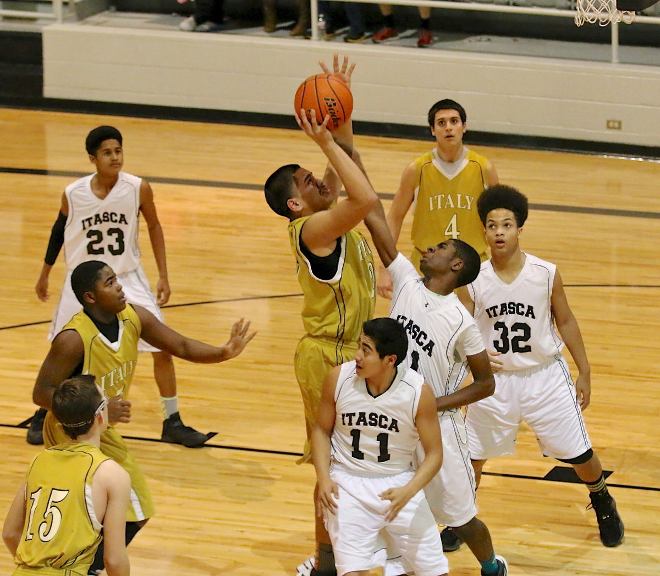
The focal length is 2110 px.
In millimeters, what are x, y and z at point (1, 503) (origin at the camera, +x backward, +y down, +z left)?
(-10391, 1060, 1615)

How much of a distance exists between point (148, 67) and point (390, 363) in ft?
66.7

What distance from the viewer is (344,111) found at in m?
8.93

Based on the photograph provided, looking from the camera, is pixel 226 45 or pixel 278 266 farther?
pixel 226 45

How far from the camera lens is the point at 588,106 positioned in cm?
2423

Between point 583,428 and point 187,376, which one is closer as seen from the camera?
point 583,428

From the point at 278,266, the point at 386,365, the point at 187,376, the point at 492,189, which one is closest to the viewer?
the point at 386,365

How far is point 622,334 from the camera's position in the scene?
48.4ft

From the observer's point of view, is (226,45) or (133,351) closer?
(133,351)

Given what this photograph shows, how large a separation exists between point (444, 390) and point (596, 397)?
15.3 ft

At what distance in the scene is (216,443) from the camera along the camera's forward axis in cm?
1182

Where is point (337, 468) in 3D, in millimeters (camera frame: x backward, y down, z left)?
(-7879, 672, -28)

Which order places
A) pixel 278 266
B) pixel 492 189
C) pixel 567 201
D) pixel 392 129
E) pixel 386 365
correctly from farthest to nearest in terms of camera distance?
pixel 392 129
pixel 567 201
pixel 278 266
pixel 492 189
pixel 386 365

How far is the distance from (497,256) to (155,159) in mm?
14681

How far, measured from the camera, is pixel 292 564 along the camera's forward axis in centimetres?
943

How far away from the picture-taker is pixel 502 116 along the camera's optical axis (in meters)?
25.0

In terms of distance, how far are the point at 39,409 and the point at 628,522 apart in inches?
149

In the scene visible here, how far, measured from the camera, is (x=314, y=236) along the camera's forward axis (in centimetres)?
805

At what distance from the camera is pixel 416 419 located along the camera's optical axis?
7.62m

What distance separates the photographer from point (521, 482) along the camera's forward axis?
35.8 feet

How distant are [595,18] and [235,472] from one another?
699 cm

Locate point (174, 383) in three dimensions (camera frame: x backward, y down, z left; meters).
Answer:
(-11.86, 0.54, 0.87)

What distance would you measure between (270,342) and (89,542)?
7.93 meters
